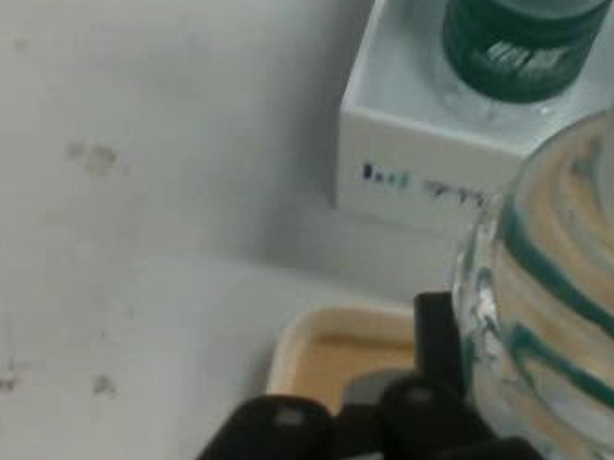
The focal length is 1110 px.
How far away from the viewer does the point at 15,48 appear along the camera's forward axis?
1.590 feet

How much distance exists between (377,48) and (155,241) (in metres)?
0.116

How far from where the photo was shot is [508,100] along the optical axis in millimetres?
432

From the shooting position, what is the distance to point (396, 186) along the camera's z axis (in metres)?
0.419

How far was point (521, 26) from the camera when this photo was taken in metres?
0.386

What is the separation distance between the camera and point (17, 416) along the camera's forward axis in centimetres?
41.6

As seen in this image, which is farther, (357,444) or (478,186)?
(478,186)

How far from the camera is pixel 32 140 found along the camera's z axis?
1.526 feet

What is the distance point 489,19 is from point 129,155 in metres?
0.161

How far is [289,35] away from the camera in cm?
48.8

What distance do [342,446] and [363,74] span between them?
10.74 inches

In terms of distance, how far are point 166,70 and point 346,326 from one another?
14.1cm

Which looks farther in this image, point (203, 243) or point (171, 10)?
point (171, 10)

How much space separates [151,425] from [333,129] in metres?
0.141

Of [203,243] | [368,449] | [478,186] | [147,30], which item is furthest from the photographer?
[147,30]

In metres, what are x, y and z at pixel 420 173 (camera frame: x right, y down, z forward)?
(0.041, -0.020, 0.405)

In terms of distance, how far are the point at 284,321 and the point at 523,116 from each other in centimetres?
12.6

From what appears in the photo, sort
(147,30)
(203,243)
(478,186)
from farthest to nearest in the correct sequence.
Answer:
(147,30), (203,243), (478,186)

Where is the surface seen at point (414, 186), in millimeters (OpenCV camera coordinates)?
(40, -16, 415)

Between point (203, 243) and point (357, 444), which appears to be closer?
point (357, 444)

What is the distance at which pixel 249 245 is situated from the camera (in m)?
0.445

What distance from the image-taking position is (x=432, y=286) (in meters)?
0.438

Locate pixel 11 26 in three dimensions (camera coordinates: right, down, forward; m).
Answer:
(-0.126, -0.088, 0.489)
